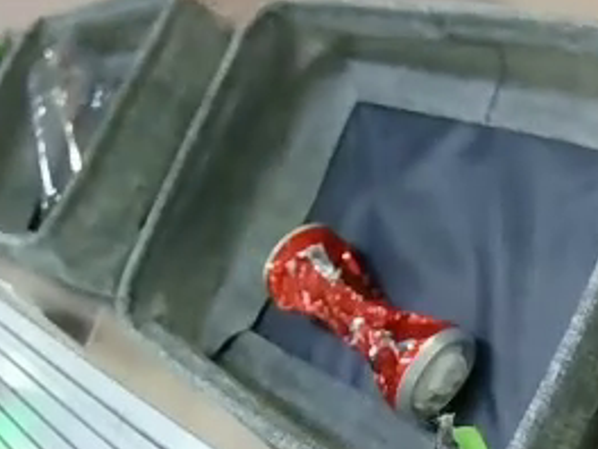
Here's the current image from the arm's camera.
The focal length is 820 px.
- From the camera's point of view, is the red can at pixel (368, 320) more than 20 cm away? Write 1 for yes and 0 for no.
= 1
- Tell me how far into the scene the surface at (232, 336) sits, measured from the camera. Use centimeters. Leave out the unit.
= 52.0
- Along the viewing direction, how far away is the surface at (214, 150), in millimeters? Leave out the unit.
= 513
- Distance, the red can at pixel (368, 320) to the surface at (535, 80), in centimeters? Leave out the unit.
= 15.7
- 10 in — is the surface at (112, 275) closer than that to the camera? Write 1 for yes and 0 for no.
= 0
